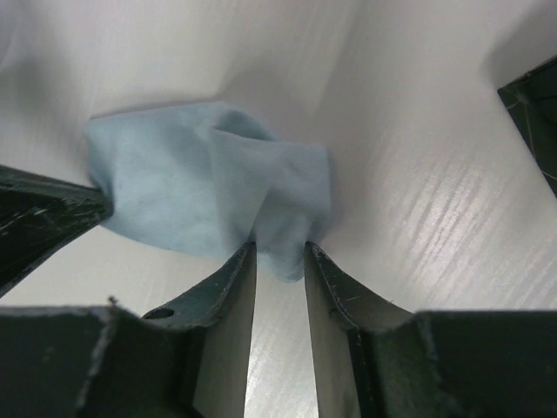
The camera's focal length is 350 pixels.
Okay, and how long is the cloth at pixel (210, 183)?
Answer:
12.3 centimetres.
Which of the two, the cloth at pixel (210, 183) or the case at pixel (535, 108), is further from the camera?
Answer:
The cloth.
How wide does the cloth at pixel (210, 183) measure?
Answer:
7.6 centimetres.
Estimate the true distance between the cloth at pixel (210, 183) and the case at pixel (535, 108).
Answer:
12.5 centimetres.
